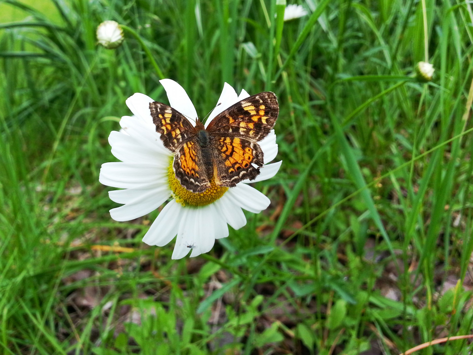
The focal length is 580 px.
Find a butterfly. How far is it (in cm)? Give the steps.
Location: (217, 142)
Endpoints: (173, 152), (273, 127)
Apparent size = √((273 - 173)² + (152 - 127)²) = 103 px
Real size ≈ 2.8 cm
Distance from the camera = focal length · real size / apparent size = 580 · 2.8 / 103 = 15.8 cm
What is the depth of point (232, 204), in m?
0.168
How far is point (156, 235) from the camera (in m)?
0.162
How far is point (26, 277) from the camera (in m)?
0.192
